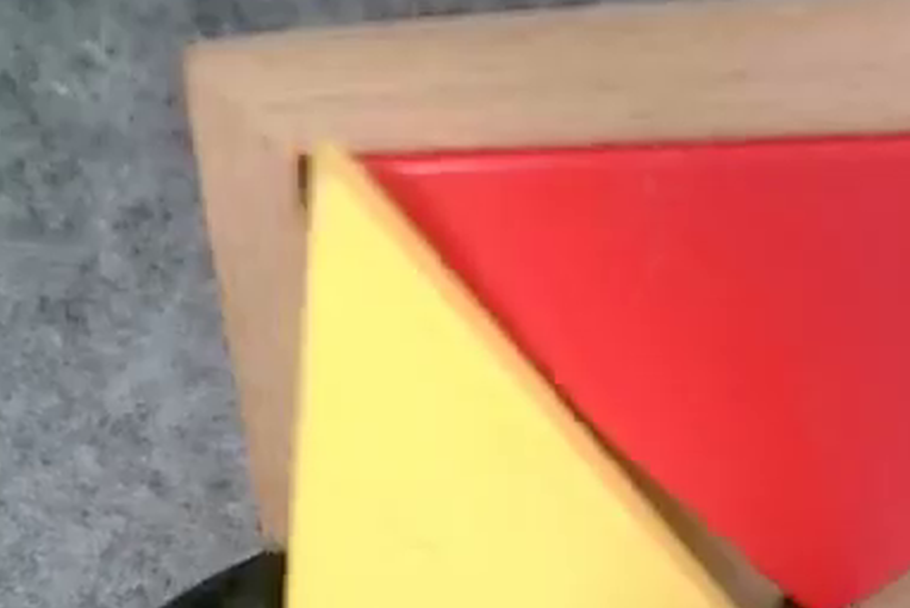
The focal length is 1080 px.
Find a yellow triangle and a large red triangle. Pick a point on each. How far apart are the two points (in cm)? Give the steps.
Yellow triangle: pixel (437, 592), depth ~ 11.5 cm
Large red triangle: pixel (794, 327), depth ~ 10.1 cm
Offset across the image ~ 4.2 cm
Depth offset = 11.5 - 10.1 = 1.4 cm
Straight-line distance = sqrt(offset across the image**2 + depth offset**2) = sqrt(4.2**2 + 1.4**2) = 4.4 cm
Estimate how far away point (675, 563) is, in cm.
11.2
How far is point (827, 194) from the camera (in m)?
0.095
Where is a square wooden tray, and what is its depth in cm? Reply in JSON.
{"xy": [241, 208], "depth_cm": 10.5}
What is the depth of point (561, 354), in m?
0.107
